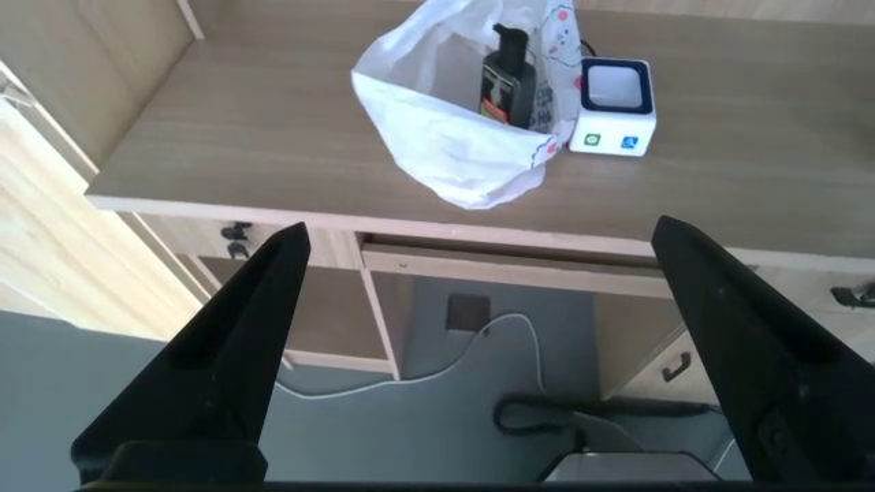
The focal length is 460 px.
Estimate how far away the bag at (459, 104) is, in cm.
51.5
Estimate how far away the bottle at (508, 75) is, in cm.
54.7
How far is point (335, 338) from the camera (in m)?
1.064
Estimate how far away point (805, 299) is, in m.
0.591
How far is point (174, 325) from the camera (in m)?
1.011
